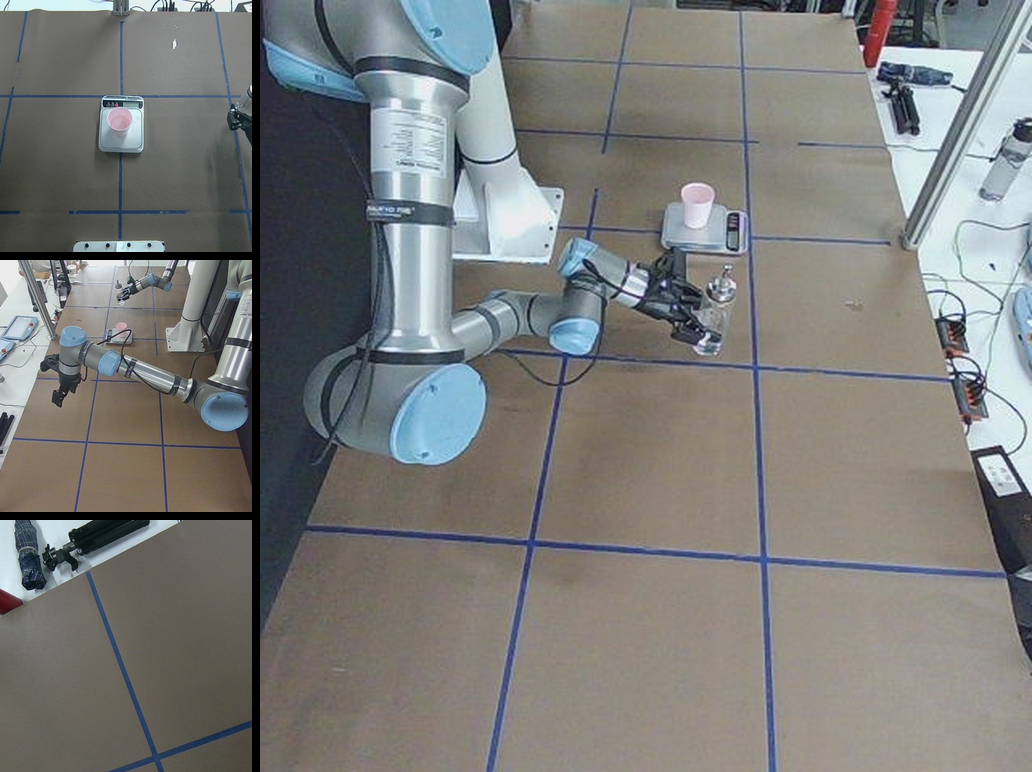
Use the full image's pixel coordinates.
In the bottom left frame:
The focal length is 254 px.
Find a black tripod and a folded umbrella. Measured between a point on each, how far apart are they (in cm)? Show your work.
Black tripod: pixel (100, 531), depth: about 63.6 cm
Folded umbrella: pixel (28, 550), depth: about 68.4 cm
Gap across the image: about 20.2 cm
Depth gap = 68.4 - 63.6 = 4.8 cm
Straight-line distance = sqrt(gap across the image^2 + depth gap^2) = sqrt(20.2^2 + 4.8^2) = 20.8 cm
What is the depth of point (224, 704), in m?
0.43
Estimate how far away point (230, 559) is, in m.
0.48
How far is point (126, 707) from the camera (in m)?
0.48
